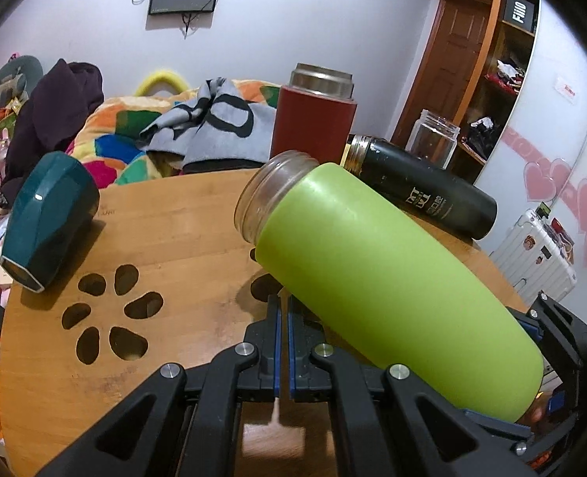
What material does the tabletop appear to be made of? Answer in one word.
wood

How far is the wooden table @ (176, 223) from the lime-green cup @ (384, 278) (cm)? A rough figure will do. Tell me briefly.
They're about 16 cm apart.

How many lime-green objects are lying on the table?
one

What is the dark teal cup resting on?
the wooden table

